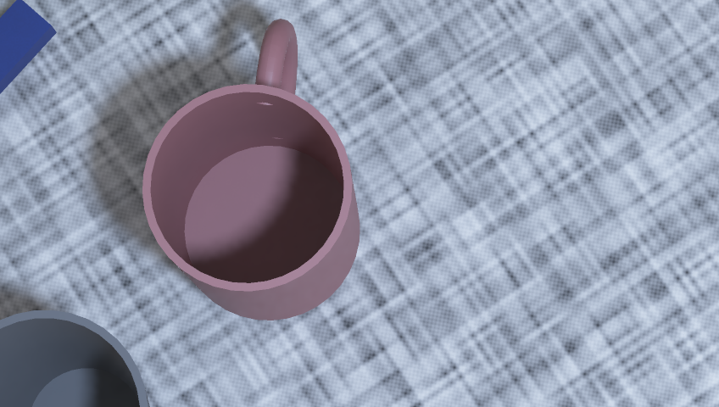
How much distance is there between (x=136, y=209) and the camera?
0.815 metres

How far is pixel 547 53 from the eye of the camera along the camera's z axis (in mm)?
821

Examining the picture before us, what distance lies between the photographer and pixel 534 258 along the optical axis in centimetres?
80.7

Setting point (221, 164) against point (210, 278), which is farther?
point (221, 164)

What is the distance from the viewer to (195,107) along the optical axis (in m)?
0.707

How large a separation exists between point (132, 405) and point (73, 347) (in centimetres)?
5.1

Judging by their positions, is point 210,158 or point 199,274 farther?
point 210,158

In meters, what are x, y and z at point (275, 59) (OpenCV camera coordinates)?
(-0.032, -0.054, 0.725)

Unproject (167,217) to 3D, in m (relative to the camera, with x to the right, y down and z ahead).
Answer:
(-0.075, 0.005, 0.749)

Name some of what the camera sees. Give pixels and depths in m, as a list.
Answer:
- mug (255,192): 0.810 m

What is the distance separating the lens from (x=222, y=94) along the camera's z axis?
2.322ft

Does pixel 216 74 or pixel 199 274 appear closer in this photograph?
pixel 199 274

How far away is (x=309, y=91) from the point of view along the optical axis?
82.1 centimetres

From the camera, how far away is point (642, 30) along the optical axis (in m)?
0.821

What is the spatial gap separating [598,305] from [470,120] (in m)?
0.095

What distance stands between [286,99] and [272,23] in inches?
1.82

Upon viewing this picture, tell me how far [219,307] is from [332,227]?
2.30 inches

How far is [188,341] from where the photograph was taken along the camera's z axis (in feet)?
2.642
